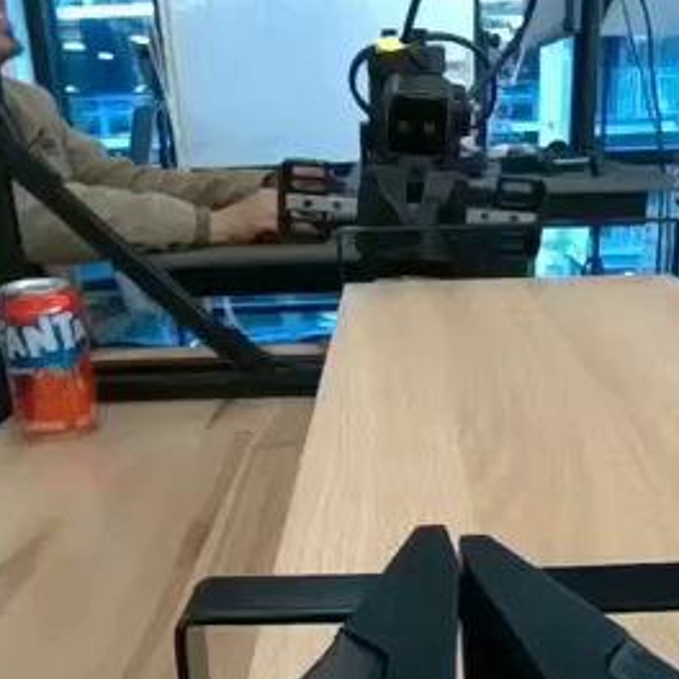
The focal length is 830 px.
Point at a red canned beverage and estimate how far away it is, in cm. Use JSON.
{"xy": [45, 340], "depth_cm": 67.2}
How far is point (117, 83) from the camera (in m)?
3.346
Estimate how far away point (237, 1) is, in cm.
312.9
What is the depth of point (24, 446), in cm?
67.2
